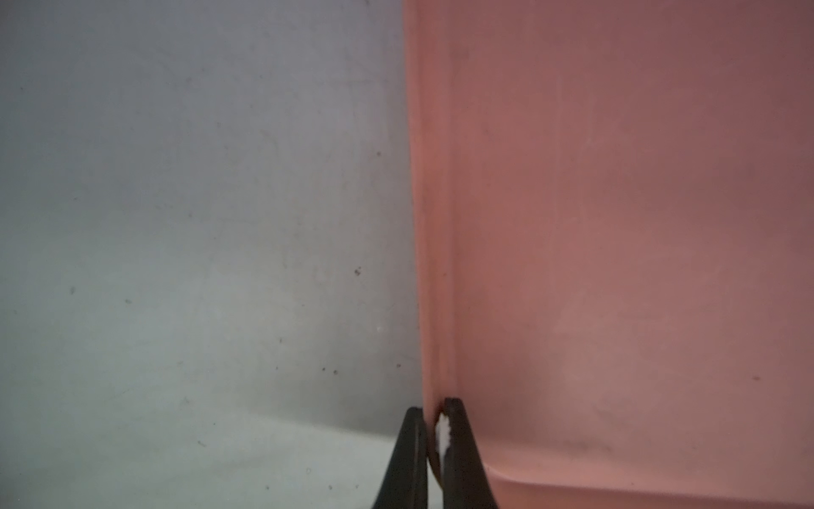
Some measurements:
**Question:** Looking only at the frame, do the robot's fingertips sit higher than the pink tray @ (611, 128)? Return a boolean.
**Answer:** False

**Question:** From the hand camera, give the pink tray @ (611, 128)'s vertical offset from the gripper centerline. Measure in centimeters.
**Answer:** Up 8.2cm

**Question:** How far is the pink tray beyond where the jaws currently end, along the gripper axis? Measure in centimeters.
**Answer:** 1.9cm

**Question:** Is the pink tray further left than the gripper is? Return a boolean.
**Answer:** False

